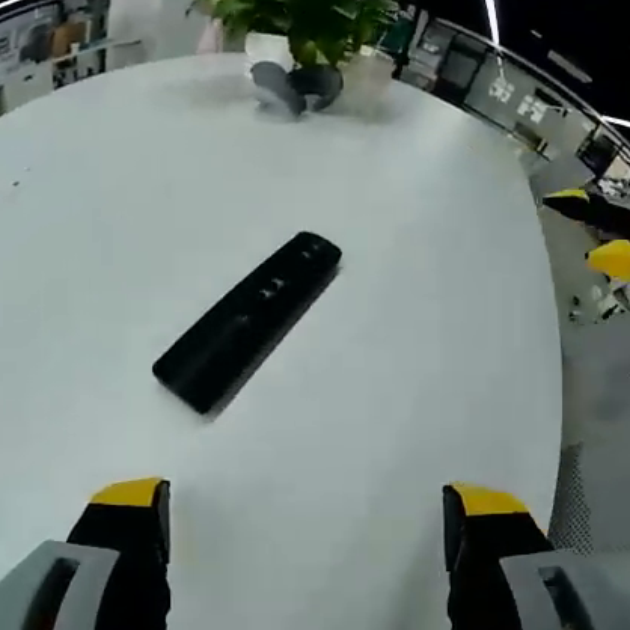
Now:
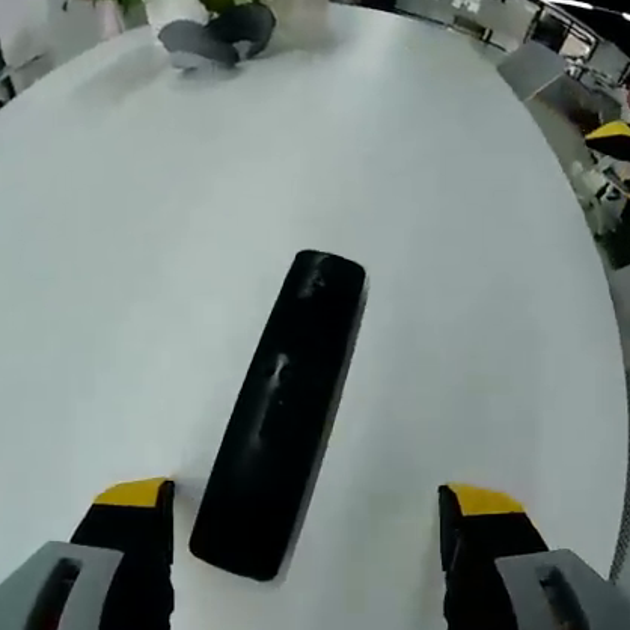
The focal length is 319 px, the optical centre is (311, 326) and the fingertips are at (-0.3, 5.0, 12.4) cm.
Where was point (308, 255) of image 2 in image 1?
[308, 235]
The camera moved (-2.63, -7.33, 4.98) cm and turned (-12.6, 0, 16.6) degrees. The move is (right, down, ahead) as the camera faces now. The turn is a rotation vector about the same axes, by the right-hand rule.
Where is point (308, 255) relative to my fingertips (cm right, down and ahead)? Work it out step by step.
Match in image 1: (308, 235)
Lens distortion: small
With the camera's turn undone = (308, 235) rotated by (12.6, 0, -16.6) degrees = (269, 159)
Parallax in y = 159 - 255 = -96 px
Pixels from centre = 159 - 326 = -167 px
Depth = (focal length * move down - pixels from centre * move ahead) / parallax = (319 * (-7.33) - (-167) * 4.98) / (-96) = (-2338.27 - (-831.66)) / (-96) = -1506.61 / (-96) = 15.7 cm
Right of the camera = (x - centre x) * depth / focal length = (308 - 311) * 15.7 / 319 = -0.1 cm
Down from the camera = (y - centre y) * depth / focal length = (255 - 326) * 15.7 / 319 = -3.5 cm
Offset = (right, down, depth) - fingertips = (-0.1, -3.5, 15.7) - (-0.3, 5.0, 12.4) = (0.2, -8.5, 3.3) cm
Is that point where the fingertips would close? no
